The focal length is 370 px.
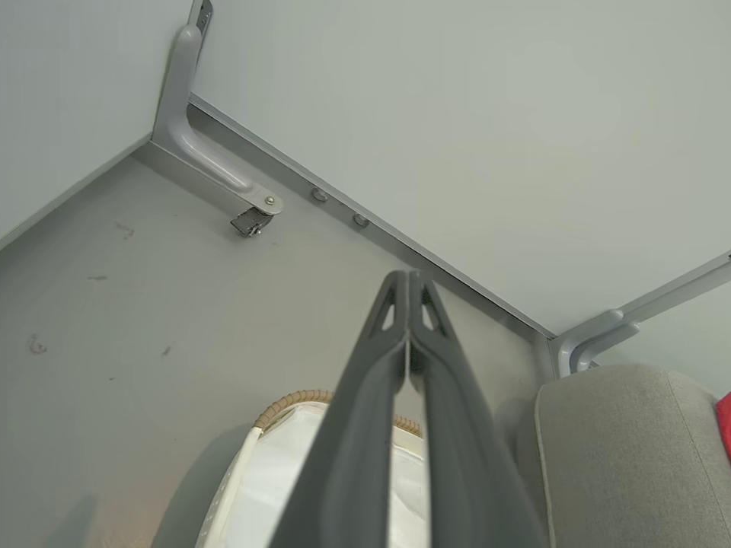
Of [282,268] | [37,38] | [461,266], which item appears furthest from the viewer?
[461,266]

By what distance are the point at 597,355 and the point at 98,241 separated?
1.027 metres

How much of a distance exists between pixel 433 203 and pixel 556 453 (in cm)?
46.9

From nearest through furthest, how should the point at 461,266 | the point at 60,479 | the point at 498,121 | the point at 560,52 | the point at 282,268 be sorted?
the point at 60,479 → the point at 560,52 → the point at 498,121 → the point at 282,268 → the point at 461,266

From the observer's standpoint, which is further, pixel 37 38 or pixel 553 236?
pixel 553 236

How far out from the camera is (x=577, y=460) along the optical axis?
524 millimetres

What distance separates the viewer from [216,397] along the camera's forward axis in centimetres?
49.2

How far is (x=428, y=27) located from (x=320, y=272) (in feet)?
1.410

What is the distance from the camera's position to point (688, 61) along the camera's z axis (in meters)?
0.441

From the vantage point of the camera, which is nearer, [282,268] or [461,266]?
[282,268]

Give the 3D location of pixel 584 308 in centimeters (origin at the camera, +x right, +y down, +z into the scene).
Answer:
(49.6, 7.9, 79.8)

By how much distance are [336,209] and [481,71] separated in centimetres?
40.8

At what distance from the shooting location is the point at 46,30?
0.272m

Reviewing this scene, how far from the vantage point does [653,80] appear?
468 mm

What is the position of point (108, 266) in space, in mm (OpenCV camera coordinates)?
(-336, -10, 506)

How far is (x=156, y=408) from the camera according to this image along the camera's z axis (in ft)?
1.484

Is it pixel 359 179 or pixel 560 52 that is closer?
pixel 560 52

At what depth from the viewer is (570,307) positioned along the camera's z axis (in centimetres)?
80.3

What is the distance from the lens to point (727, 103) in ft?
1.520

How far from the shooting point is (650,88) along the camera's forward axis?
476mm

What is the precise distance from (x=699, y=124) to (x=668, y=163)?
69mm

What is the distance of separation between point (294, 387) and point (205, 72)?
1.702 feet

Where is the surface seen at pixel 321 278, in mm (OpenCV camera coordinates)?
(-78, 7, 688)
